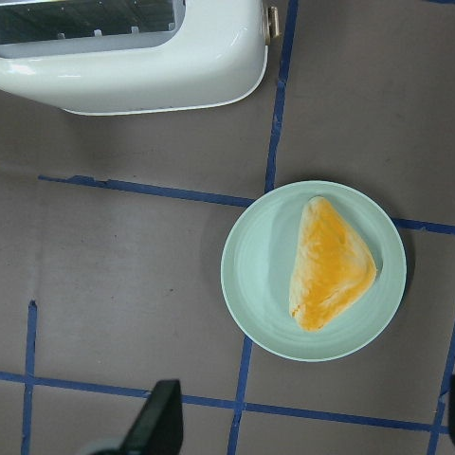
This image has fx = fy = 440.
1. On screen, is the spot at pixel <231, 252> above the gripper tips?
Yes.
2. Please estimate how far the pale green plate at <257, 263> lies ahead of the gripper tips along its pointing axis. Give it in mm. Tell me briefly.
Around 325 mm to go.
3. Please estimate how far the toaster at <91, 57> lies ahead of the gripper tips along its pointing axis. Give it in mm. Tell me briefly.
Around 160 mm to go.
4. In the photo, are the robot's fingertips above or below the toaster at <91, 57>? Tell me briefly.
The robot's fingertips appear below the toaster at <91, 57> in the photo.
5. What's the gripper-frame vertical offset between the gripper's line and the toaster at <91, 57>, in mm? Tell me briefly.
163 mm up relative to the gripper axis.
